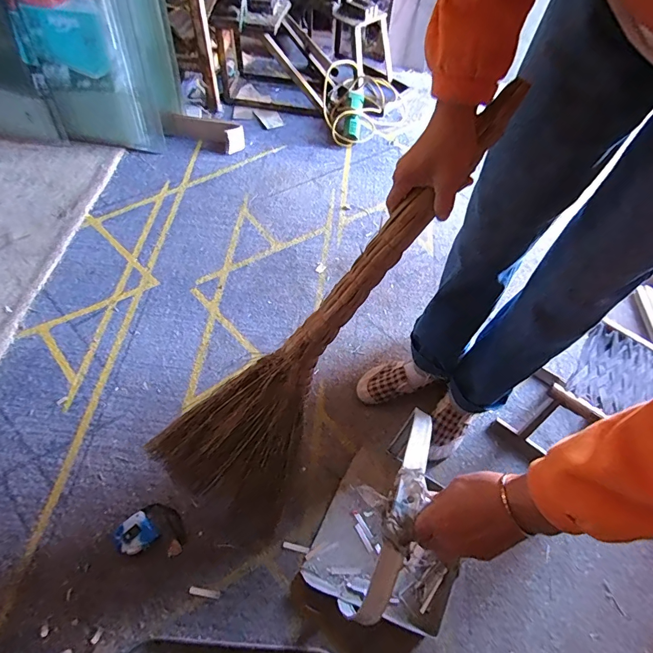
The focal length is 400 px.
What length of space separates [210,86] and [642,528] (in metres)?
1.631

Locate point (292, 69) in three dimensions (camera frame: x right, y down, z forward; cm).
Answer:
(-12.7, -97.2, 151.2)

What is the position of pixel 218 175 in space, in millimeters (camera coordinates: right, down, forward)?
(-366, -514, 1358)

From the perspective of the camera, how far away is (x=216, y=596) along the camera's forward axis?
0.761m

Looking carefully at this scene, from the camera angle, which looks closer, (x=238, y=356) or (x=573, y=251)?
(x=573, y=251)

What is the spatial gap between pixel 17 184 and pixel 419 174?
1.385m

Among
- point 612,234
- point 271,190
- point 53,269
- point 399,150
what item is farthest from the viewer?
point 399,150

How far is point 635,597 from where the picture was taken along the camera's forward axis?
31.84 inches

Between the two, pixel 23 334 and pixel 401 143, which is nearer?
pixel 23 334

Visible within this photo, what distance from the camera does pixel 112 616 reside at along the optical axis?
732 mm

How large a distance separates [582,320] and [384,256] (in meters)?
0.333

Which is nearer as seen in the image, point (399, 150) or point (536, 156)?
point (536, 156)

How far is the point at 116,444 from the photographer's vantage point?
89.7 centimetres

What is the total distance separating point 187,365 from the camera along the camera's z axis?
1008 mm

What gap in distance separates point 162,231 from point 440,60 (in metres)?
1.052

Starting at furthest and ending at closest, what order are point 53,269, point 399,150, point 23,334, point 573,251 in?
point 399,150
point 53,269
point 23,334
point 573,251

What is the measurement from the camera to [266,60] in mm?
1723

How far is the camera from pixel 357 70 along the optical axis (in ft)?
4.957

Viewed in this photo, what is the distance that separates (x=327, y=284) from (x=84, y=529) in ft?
2.643

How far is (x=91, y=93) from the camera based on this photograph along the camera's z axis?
2.197 metres

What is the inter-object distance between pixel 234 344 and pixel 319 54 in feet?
4.034

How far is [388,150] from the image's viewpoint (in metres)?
1.478

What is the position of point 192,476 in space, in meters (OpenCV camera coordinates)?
(-0.251, 0.282, 0.748)
